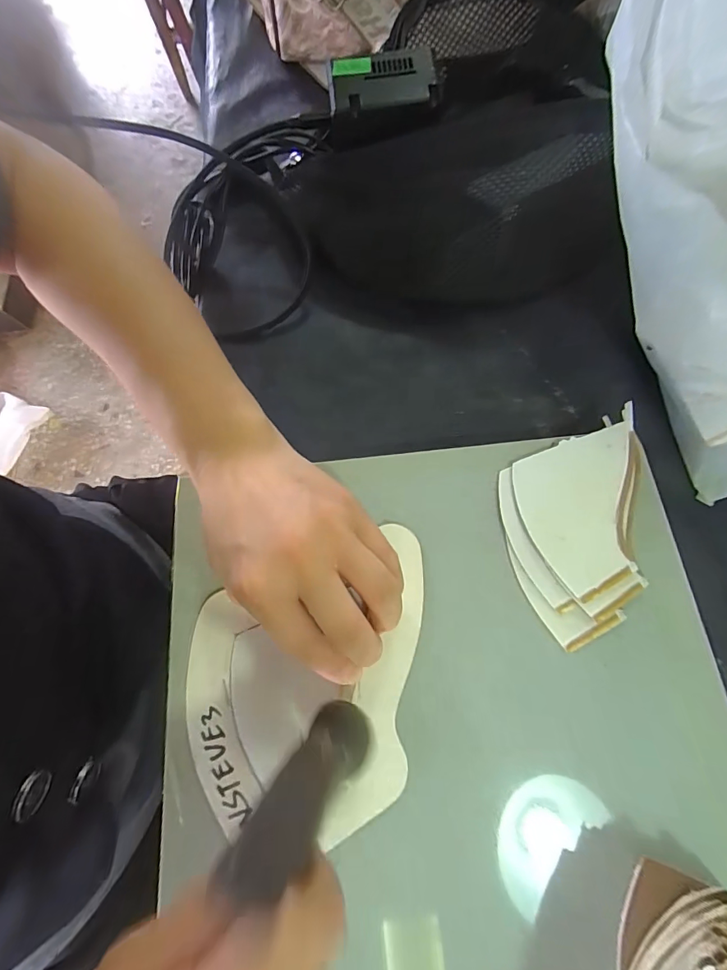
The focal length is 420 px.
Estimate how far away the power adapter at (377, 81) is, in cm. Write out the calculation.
Endpoints: (328, 90), (437, 72)
Real span ≈ 7.5 cm
Span in pixels = √((437 − 328)² + (90 − 72)²) = 110 px
Depth = focal length × real span / span in pixels = 420 × 7.5 / 110 = 28.6 cm
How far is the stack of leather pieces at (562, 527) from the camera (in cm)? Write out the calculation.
Endpoints: (560, 440), (597, 638)
Real span ≈ 11.5 cm
Span in pixels = √((597 − 560)² + (638 − 440)²) = 201 px
Depth = focal length × real span / span in pixels = 420 × 11.5 / 201 = 24.0 cm
